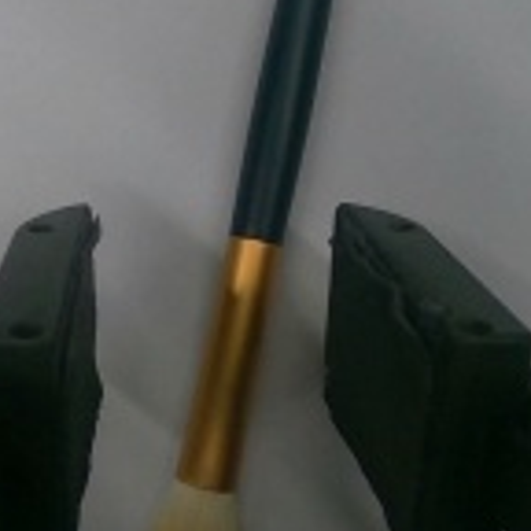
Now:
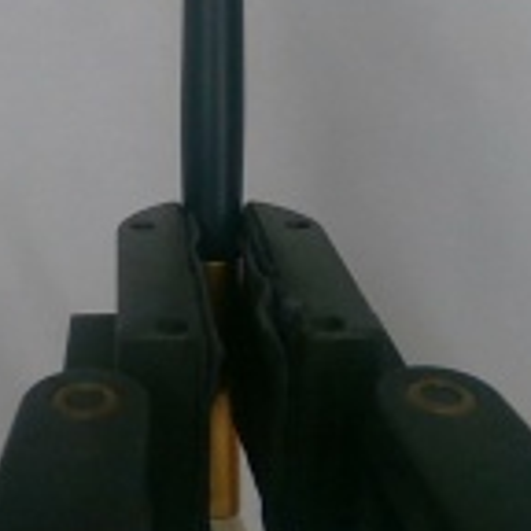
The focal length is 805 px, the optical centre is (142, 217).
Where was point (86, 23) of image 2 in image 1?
out of view
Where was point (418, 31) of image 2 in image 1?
out of view
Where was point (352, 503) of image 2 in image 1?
on the gripper
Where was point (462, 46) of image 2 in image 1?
out of view
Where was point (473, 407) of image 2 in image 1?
on the gripper
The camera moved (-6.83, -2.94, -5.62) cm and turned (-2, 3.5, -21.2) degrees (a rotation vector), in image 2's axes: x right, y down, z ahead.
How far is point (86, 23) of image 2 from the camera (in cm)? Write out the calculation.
Same point in image 1: out of view, so can't triangulate
Depth by eye ≈ 17.7 cm
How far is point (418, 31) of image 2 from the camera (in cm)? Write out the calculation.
Same point in image 1: out of view, so can't triangulate
Depth by eye ≈ 17.8 cm
